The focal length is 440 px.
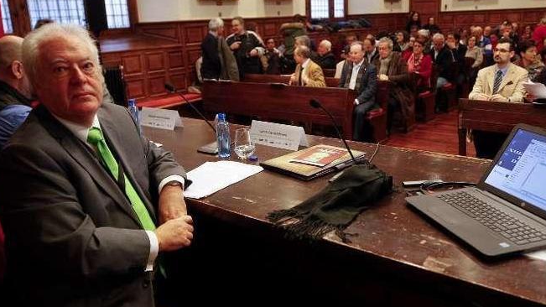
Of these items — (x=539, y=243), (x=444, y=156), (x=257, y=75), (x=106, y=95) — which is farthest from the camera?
(x=257, y=75)

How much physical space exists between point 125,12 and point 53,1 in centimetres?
113

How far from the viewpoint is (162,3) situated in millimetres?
7024

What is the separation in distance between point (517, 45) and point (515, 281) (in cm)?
912

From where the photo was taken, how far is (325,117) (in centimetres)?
401

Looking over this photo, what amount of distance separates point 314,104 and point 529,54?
4133 mm

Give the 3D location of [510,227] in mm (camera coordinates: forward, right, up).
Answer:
(1146, 627, -196)

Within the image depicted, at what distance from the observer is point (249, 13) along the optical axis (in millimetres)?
8015

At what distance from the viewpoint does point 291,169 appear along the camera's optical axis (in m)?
1.69

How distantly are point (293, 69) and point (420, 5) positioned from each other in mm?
7780

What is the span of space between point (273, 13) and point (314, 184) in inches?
293

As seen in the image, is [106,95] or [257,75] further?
[257,75]

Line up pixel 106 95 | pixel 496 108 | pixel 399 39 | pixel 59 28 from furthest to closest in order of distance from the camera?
1. pixel 399 39
2. pixel 496 108
3. pixel 106 95
4. pixel 59 28

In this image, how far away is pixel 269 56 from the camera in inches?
261

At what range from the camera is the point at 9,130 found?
2.04 meters

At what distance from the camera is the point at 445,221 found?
1.22 m

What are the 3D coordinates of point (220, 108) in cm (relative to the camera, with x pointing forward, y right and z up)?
(484, -57, 49)

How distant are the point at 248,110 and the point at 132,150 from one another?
3.06m

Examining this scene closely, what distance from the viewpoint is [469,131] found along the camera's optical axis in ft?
11.4

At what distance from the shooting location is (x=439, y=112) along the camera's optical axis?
257 inches

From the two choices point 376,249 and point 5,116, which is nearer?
point 376,249

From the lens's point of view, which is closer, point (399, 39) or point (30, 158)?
point (30, 158)

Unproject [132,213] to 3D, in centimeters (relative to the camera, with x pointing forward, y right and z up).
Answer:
(131, -40, -17)
